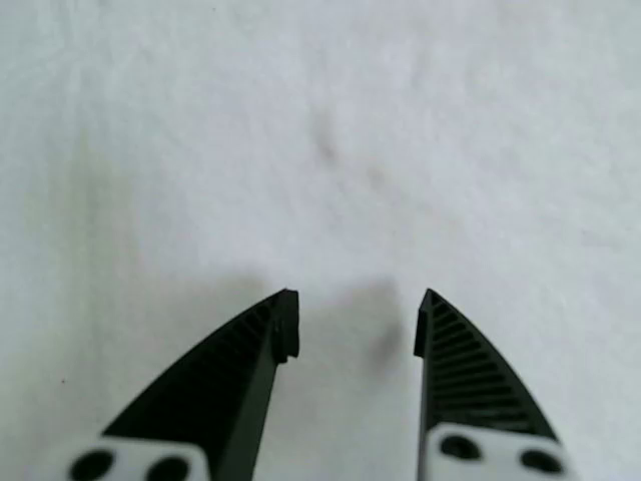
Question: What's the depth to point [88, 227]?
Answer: 15.8 cm.

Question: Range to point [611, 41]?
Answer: 13.1 cm.

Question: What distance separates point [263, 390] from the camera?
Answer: 10.5 cm.

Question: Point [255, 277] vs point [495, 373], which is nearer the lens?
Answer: Point [495, 373].

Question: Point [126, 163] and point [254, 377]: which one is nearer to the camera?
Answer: Point [254, 377].

